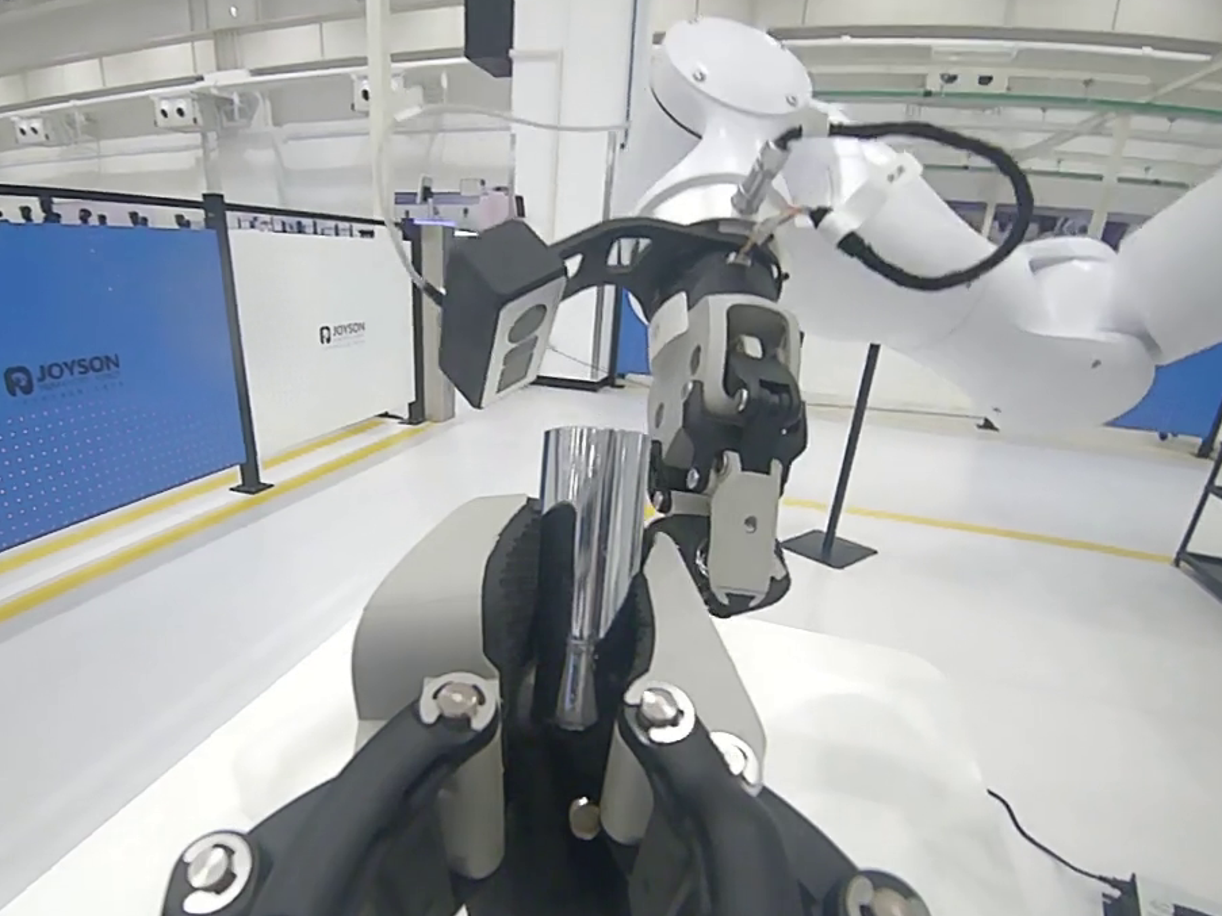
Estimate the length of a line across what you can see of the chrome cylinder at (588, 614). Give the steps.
Actual span ≈ 4.8 cm
Edges: (584, 729), (595, 427)
Span in the image = √((595 - 584)² + (729 - 427)²) = 302 px
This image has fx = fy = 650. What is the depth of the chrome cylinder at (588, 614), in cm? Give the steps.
Distance from the camera = focal length × actual span / span in the image = 650 × 4.8 / 302 = 10.3 cm
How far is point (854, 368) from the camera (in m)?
4.779
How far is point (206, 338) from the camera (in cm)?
253.6
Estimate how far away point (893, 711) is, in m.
0.587
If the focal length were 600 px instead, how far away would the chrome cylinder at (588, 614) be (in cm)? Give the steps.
Distance from the camera = focal length × actual span / span in the image = 600 × 4.8 / 302 = 9.5 cm
